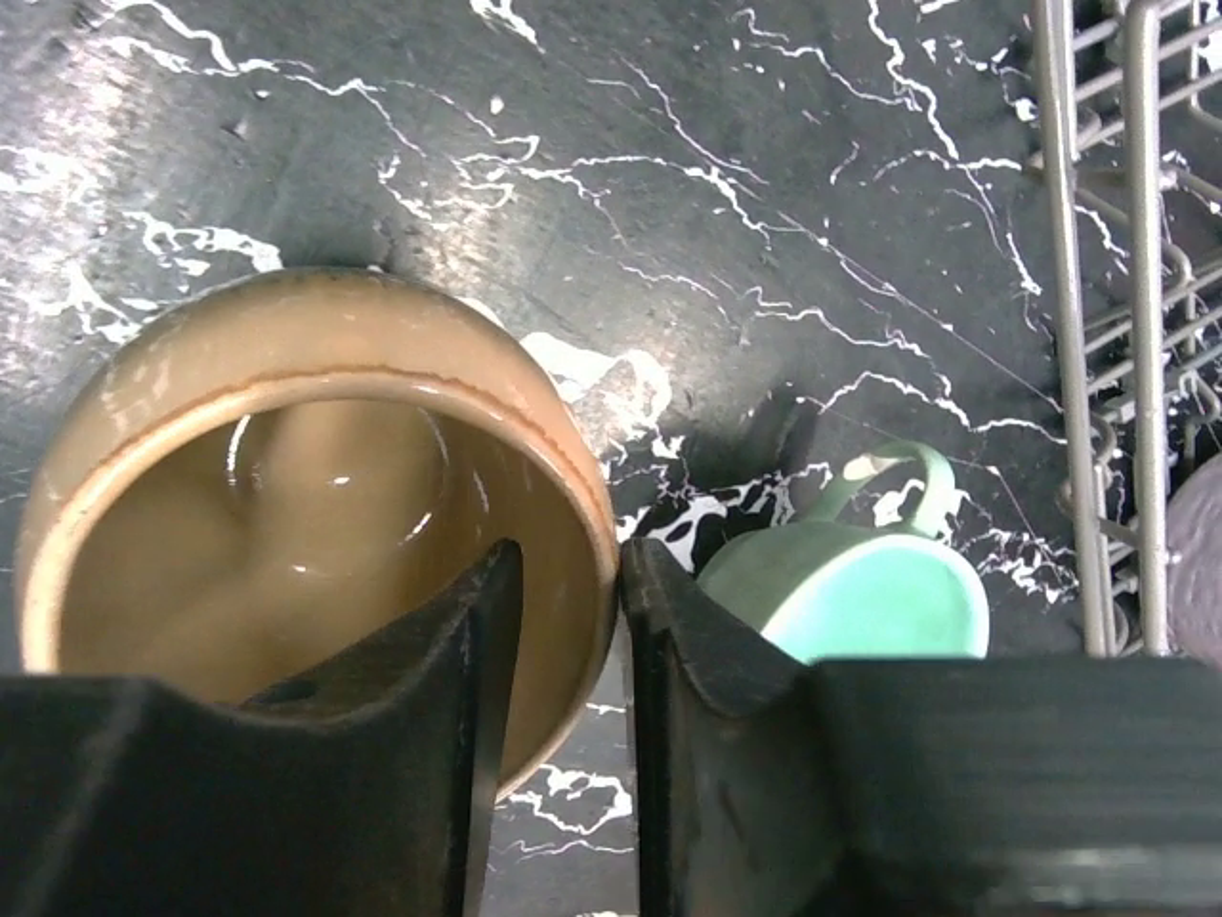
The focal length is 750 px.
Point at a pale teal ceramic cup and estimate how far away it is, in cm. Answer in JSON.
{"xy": [871, 593], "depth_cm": 22.8}
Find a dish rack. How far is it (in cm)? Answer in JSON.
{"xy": [1100, 182], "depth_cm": 25.0}
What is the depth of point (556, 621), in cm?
14.0
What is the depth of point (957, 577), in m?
0.199
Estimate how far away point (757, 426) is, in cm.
23.3
